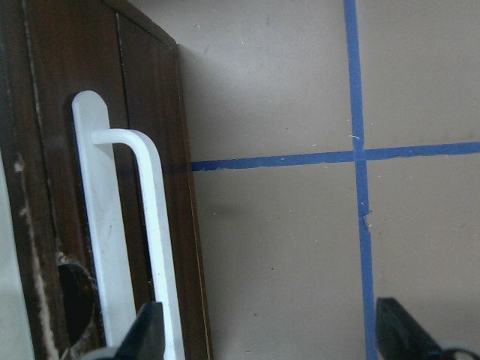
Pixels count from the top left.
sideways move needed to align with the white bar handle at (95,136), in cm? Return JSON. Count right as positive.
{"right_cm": -8.9}

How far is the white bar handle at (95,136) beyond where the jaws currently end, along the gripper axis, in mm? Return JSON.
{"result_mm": 30}

